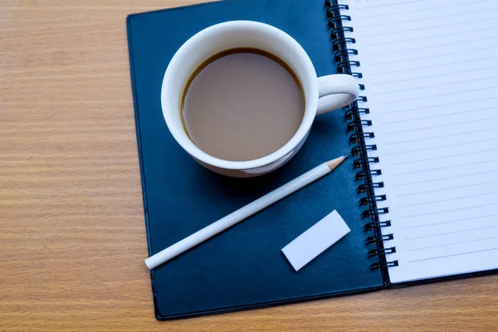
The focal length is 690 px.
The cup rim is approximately 9.6 centimetres in width.
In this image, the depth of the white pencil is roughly 48.0 centimetres.
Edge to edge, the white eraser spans 1.8 centimetres.
